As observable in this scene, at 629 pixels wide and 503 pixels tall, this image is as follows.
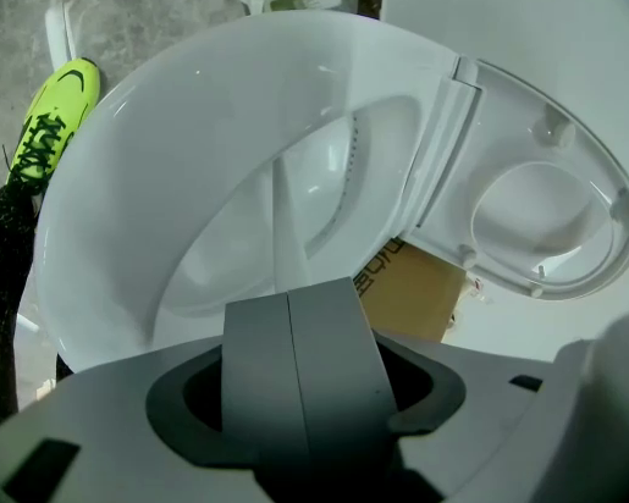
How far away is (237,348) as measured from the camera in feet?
0.250

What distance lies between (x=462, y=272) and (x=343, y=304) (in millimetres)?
541

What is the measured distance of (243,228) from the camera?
336 mm

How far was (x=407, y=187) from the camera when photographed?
0.298 m

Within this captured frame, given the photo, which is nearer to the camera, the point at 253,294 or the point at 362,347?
the point at 362,347

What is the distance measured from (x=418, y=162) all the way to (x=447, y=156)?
0.076m

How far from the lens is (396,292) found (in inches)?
15.90

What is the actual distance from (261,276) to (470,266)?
0.469 metres

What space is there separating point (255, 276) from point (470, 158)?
0.444m

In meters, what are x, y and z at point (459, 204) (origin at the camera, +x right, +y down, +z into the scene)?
(0.292, -0.090, 0.308)

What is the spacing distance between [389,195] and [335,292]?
291 mm

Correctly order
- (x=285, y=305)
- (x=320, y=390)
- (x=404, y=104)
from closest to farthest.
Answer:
(x=320, y=390)
(x=285, y=305)
(x=404, y=104)

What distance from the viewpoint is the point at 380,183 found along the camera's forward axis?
319mm

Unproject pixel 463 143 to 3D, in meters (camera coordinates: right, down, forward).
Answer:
(0.255, -0.180, 0.234)

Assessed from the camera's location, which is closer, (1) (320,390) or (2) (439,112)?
(1) (320,390)

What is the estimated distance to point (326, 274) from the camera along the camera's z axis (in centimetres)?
33.2

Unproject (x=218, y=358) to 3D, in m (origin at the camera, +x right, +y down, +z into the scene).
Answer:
(-0.044, 0.050, 0.074)

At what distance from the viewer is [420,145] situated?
0.232 m

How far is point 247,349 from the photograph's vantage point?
7.6cm

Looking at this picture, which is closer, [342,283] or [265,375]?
[265,375]

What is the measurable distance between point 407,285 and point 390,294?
57mm

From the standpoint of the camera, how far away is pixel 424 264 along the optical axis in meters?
0.454

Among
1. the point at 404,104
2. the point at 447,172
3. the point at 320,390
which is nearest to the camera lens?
the point at 320,390
